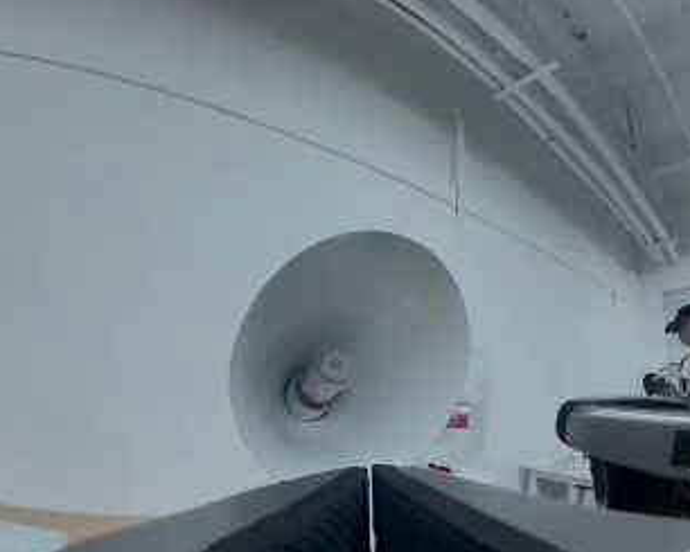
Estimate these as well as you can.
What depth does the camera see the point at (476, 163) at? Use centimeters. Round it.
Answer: About 195 centimeters
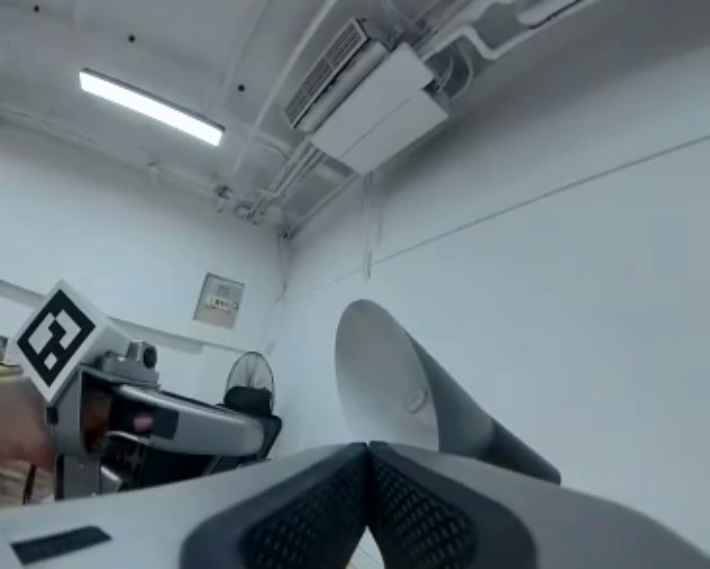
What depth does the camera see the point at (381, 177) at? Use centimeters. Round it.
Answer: About 240 centimeters
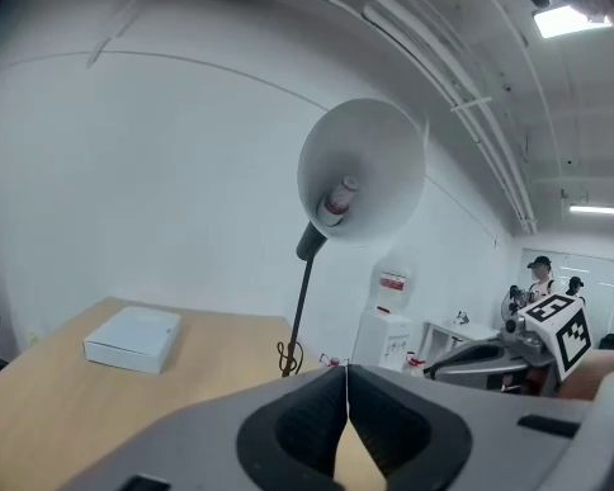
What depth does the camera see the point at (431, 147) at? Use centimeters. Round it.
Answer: About 159 centimeters
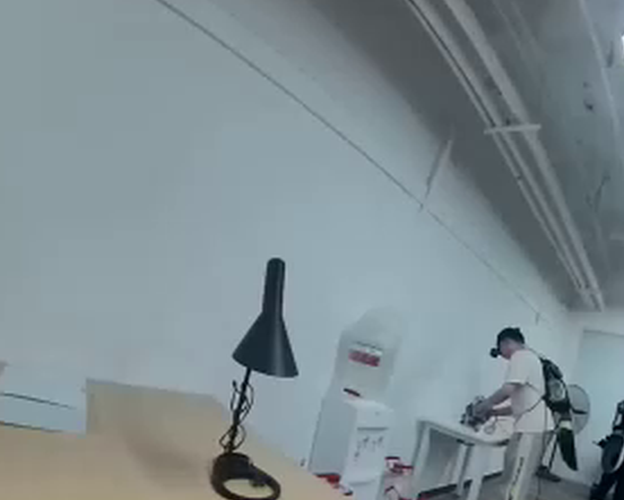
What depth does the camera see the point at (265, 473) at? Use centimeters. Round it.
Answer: About 74 centimeters
